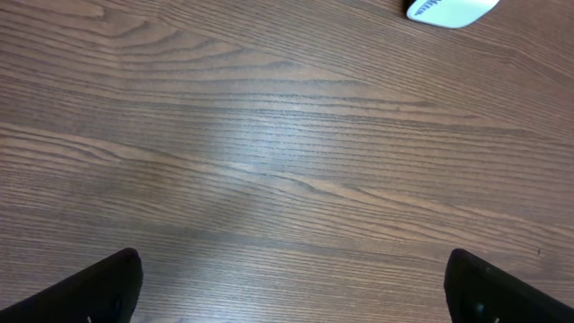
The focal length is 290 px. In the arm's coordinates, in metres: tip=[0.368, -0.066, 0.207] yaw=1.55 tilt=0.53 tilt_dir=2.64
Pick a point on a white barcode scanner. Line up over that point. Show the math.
White barcode scanner: pixel (449, 13)
Spot straight below the gripper: (232, 195)
Error right in the picture ≈ 0.237 m
Error up in the picture ≈ 0.206 m
Picture right, in the arm's axes = (cos(yaw), sin(yaw)) = (cos(1.55), sin(1.55)) = (0.021, 1.000)
Picture up, in the arm's axes = (-sin(yaw), cos(yaw)) = (-1.000, 0.021)
Move = error right × picture right + error up × picture up = 0.237 × (0.021, 1.000) + 0.206 × (-1.000, 0.021) = (-0.201, 0.241) m
Goal = tip + move = (0.368, -0.066) + (-0.201, 0.241) = (0.167, 0.175) m
Distance to move = √((-0.201)² + 0.241²) = 0.314 m
Already lined up (within 0.02 m)? 0.314 ≥ 0.02, so no
